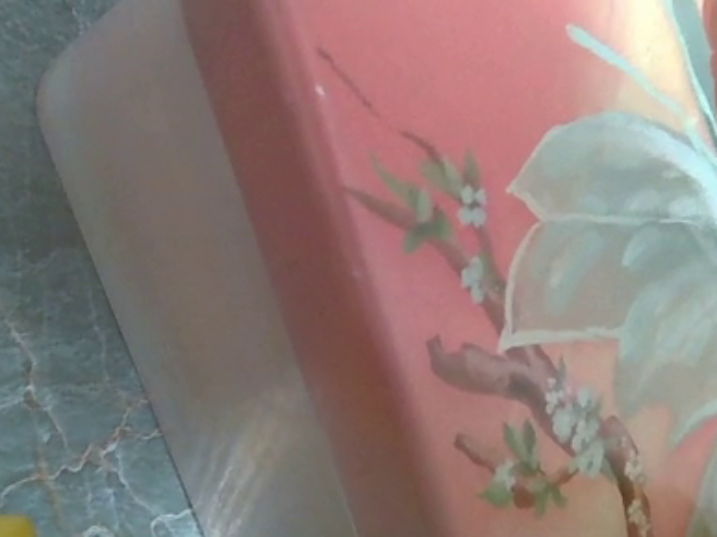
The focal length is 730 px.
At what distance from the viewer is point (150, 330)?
11.0 cm

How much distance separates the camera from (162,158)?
8.2 centimetres

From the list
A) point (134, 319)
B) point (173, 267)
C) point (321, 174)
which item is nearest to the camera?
point (321, 174)

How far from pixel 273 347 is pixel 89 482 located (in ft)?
0.229

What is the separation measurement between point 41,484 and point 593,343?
9.6 cm

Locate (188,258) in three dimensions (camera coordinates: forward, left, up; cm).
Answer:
(8.7, 2.0, 0.1)

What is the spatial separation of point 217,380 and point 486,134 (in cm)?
4.9

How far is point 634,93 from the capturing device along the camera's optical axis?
0.244 ft

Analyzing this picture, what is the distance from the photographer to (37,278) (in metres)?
0.120

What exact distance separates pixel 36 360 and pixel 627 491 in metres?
0.094

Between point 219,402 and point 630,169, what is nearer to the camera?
point 630,169

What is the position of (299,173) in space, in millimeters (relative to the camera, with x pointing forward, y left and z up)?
(58, 5, 7)

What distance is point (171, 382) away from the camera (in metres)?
0.112

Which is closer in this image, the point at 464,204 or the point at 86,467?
the point at 464,204

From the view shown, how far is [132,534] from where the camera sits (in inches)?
5.15

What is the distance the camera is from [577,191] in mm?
70

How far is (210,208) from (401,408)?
30mm

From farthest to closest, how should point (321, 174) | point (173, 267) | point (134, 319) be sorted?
point (134, 319) > point (173, 267) > point (321, 174)

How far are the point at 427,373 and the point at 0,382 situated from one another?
0.086 metres

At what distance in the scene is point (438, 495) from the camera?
6.2 cm

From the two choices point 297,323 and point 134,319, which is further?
point 134,319

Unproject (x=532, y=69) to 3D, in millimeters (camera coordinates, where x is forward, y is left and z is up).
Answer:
(66, -16, 18)

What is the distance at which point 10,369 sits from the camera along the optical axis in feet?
0.388
